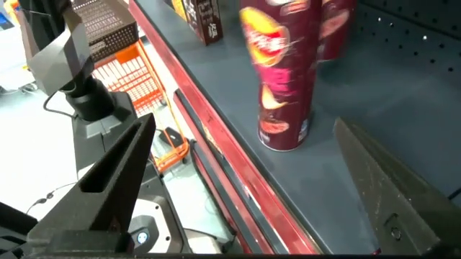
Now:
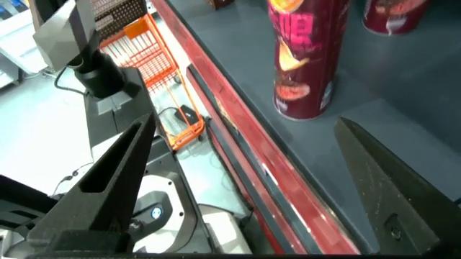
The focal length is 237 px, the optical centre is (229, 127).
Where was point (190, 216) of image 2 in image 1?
[176, 241]
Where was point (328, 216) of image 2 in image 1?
[308, 242]
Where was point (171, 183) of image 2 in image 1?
[158, 207]
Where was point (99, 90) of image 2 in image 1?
[89, 114]
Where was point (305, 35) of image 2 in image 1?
[283, 84]
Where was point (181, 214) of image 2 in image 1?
[167, 239]
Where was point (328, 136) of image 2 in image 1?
[305, 165]
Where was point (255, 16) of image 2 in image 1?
[241, 54]
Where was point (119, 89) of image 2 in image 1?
[109, 113]
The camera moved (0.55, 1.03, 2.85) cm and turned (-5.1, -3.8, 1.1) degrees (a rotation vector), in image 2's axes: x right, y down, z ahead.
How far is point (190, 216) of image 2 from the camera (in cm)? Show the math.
Match in image 1: (176, 241)
Lens distortion: small
Without the rotation = (176, 241) rotated by (5.1, 3.8, -1.1) degrees = (196, 216)
Disparity in x = 196 - 190 = 6 px, too small to triangulate
Estimated depth ≈ 36.2 cm
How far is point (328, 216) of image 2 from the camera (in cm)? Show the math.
Match in image 1: (308, 242)
Lens distortion: small
Without the rotation = (308, 242) rotated by (5.1, 3.8, -1.1) degrees = (324, 218)
Disparity in x = 324 - 328 = -4 px, too small to triangulate
Estimated depth ≈ 21.9 cm
